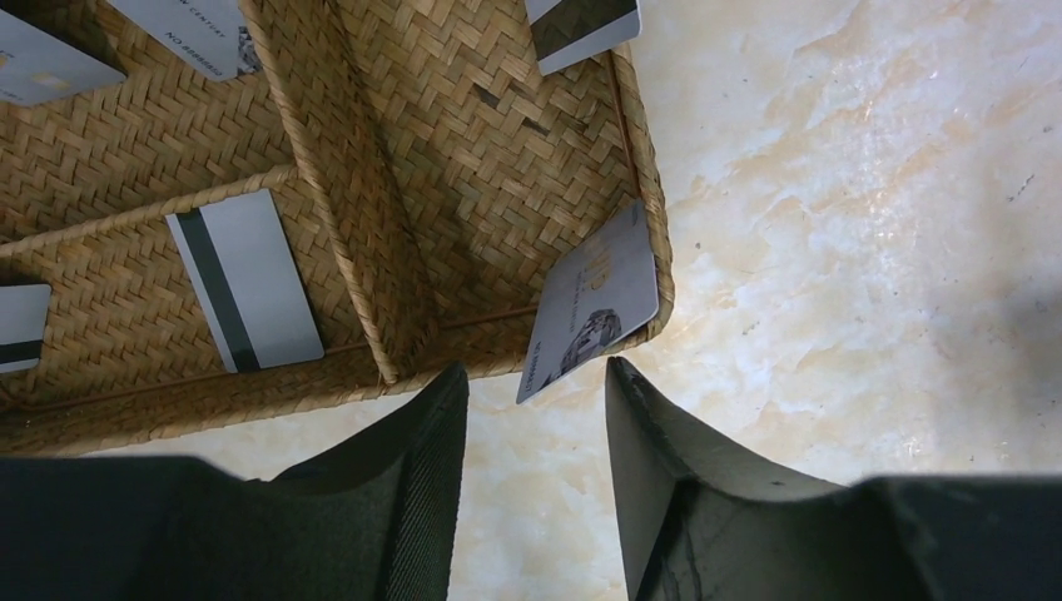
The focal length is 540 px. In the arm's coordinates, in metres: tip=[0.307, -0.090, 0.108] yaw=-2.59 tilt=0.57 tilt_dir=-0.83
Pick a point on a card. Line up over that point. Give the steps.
Card: pixel (231, 238)
Where the gripper would land: (549, 337)
Offset right in the picture ≈ -0.149 m
Offset up in the picture ≈ 0.015 m
Picture right, in the arm's axes = (cos(yaw), sin(yaw)) = (cos(-2.59), sin(-2.59)) = (-0.852, -0.524)
Picture up, in the arm's axes = (-sin(yaw), cos(yaw)) = (0.524, -0.852)
Move = offset right * picture right + offset up * picture up = -0.149 * (-0.852, -0.524) + 0.015 * (0.524, -0.852) = (0.135, 0.065) m
Goal = tip + move = (0.307, -0.090) + (0.135, 0.065) = (0.442, -0.025) m
Length of the move = sqrt(0.135^2 + 0.065^2) = 0.150 m
Lined up before the move (within 0.02 m)? 0.150 >= 0.02, so no
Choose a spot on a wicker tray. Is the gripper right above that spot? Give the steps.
Wicker tray: pixel (443, 162)
Where the gripper would land: (549, 337)
Offset right in the picture ≈ -0.050 m
Offset up in the picture ≈ 0.051 m
Picture right, in the arm's axes = (cos(yaw), sin(yaw)) = (cos(-2.59), sin(-2.59)) = (-0.852, -0.524)
Picture up, in the arm's axes = (-sin(yaw), cos(yaw)) = (0.524, -0.852)
Move = offset right * picture right + offset up * picture up = -0.050 * (-0.852, -0.524) + 0.051 * (0.524, -0.852) = (0.069, -0.017) m
Goal = tip + move = (0.307, -0.090) + (0.069, -0.017) = (0.376, -0.107) m
Length of the move = sqrt(0.069^2 + (-0.017)^2) = 0.071 m
Lined up (within 0.02 m)? 0.071 >= 0.02, so no
